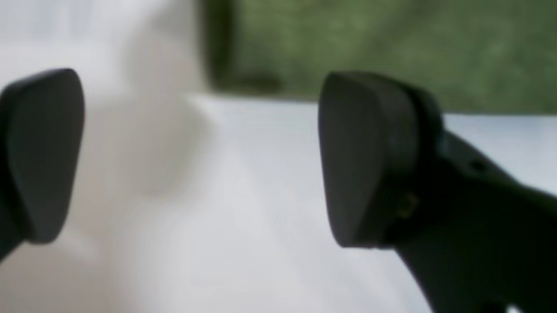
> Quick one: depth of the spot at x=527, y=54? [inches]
7.3
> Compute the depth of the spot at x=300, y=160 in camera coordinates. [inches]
6.2
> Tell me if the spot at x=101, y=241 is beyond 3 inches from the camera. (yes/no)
Yes.
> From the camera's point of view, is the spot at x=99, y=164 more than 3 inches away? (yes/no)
Yes.
